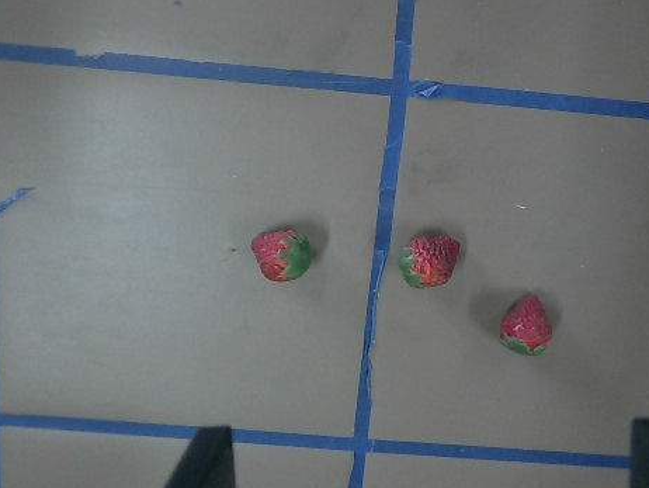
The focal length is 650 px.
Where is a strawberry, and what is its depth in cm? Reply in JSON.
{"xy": [284, 249], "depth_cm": 37.8}
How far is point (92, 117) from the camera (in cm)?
38.7
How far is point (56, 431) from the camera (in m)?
0.43
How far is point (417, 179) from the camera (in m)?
0.40
